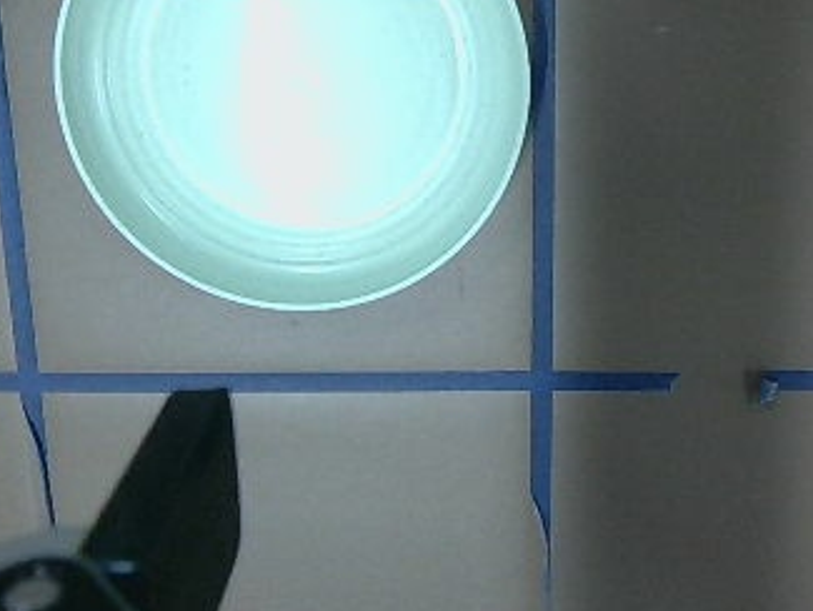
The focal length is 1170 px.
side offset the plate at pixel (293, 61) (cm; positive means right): -10.7
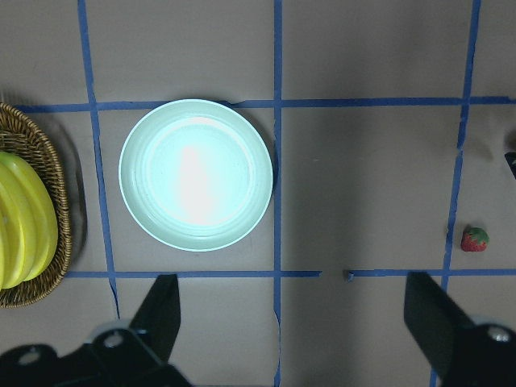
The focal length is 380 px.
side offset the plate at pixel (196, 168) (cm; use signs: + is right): -10.9
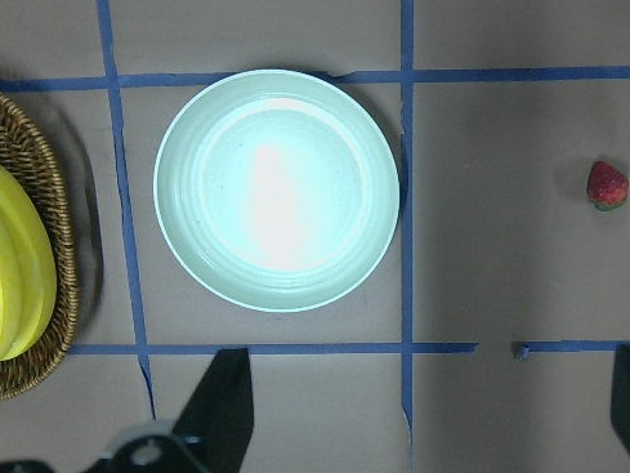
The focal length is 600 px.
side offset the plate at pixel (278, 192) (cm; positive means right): -10.9
